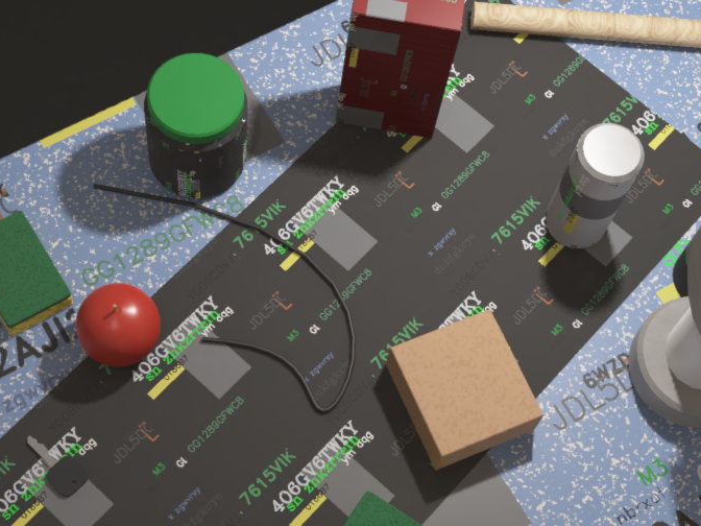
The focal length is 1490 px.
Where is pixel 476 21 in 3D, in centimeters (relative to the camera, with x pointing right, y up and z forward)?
(11.3, 21.7, 134.1)

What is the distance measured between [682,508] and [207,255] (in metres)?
0.440

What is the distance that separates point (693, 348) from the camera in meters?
1.153

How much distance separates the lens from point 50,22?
93.06 inches

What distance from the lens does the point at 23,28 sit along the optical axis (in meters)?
2.355

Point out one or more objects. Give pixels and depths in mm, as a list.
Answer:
- sponge [17, 272]: 1205 mm
- box [463, 388]: 1179 mm
- hammer [653, 31]: 1348 mm

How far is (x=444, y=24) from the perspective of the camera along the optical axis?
115.3 centimetres

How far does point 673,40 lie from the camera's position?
1353 mm

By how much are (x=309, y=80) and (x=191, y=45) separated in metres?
1.080

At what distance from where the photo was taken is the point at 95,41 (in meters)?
2.357

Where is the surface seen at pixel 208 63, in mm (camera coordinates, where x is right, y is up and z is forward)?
(-115, 161, 1197)

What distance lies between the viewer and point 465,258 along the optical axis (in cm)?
126.8

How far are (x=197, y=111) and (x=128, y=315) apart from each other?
17.1 centimetres

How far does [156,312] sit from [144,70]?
1222 mm

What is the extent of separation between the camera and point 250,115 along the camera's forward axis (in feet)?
4.290
